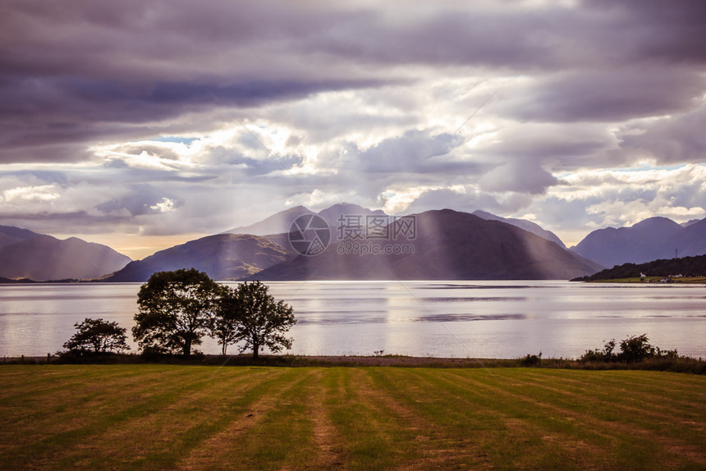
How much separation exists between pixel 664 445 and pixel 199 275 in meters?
50.0

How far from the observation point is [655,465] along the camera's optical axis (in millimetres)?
13344

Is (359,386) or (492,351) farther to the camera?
(492,351)

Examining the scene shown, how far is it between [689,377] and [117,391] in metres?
29.9

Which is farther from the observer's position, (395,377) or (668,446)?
(395,377)

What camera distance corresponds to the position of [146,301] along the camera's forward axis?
55.5 meters

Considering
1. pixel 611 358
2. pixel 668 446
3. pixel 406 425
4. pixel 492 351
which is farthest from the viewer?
pixel 492 351

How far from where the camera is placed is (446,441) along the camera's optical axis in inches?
610

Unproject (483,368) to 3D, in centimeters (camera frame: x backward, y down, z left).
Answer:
(-3966, 989, -965)

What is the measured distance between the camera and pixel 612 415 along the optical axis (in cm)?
1858

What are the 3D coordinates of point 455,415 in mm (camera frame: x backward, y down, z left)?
(-18844, 6351, -3602)

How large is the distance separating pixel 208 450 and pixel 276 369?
72.8 feet

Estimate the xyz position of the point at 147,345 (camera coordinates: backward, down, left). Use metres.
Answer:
(-51.56, 10.65, 19.83)

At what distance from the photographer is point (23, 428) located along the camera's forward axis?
16281 mm

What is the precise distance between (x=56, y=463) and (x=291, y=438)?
6091 millimetres

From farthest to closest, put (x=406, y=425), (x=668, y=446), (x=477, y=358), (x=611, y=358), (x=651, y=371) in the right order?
(x=477, y=358) > (x=611, y=358) > (x=651, y=371) > (x=406, y=425) > (x=668, y=446)

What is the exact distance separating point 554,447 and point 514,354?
50.3 m

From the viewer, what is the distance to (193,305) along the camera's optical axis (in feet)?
180

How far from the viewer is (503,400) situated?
21.7 metres

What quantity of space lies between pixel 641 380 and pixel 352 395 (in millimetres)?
15981

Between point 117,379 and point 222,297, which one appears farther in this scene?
point 222,297

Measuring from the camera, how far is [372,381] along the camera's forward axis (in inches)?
1131

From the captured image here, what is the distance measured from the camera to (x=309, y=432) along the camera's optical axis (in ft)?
54.3
